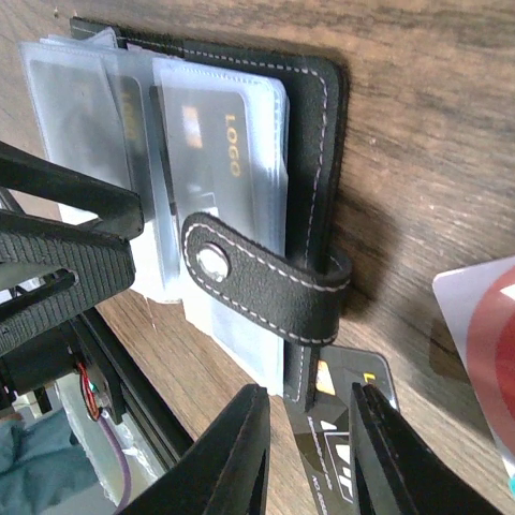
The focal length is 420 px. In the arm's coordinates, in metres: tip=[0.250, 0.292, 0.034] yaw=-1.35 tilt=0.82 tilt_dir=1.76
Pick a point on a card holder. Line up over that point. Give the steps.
Card holder: pixel (315, 83)
Going straight down, the gripper lands at: (371, 366)
Gap right in the picture ~ -0.014 m
Gap up in the picture ~ 0.068 m
Picture right, in the arm's axes = (cos(yaw), sin(yaw)) = (cos(-1.35), sin(-1.35)) = (0.219, -0.976)
Picture up, in the arm's axes = (-sin(yaw), cos(yaw)) = (0.976, 0.219)
Move = gap right * picture right + gap up * picture up = -0.014 * (0.219, -0.976) + 0.068 * (0.976, 0.219) = (0.063, 0.029) m
Goal = tip + move = (0.250, 0.292) + (0.063, 0.029) = (0.313, 0.321) m
Distance to move = sqrt(0.063**2 + 0.029**2) = 0.069 m
Lined up to begin with (within 0.02 m)? 0.069 >= 0.02, so no
